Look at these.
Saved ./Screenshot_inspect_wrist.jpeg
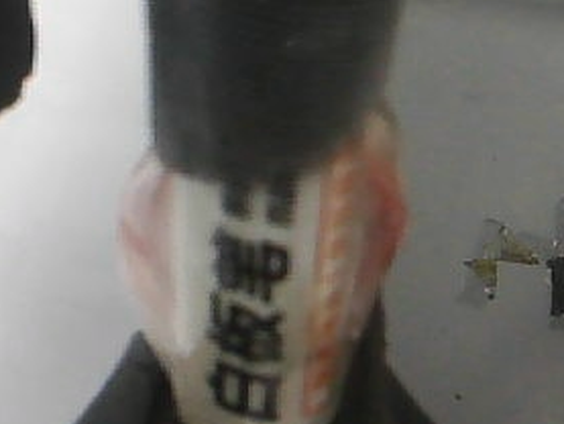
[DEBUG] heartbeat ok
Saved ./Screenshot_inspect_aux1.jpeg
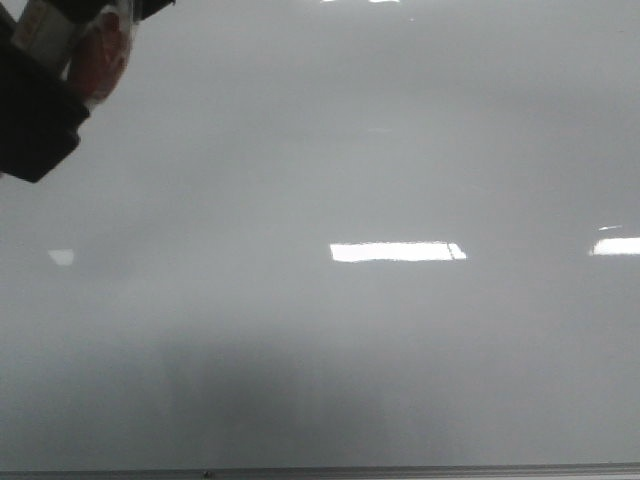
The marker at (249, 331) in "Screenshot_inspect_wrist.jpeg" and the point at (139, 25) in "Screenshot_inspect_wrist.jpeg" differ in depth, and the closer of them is the marker at (249, 331) in "Screenshot_inspect_wrist.jpeg".
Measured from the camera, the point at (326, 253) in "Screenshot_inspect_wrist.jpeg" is 8.2 cm away.
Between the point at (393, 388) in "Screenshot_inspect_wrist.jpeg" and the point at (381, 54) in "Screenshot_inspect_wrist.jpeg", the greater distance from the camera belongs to the point at (393, 388) in "Screenshot_inspect_wrist.jpeg".
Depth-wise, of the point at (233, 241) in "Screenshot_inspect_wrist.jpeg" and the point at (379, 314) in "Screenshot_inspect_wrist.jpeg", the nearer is the point at (233, 241) in "Screenshot_inspect_wrist.jpeg".
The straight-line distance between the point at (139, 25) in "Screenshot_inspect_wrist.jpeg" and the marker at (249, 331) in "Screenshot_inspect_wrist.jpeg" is 26.6 cm.
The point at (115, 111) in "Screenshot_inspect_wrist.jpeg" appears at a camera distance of 34.8 cm.
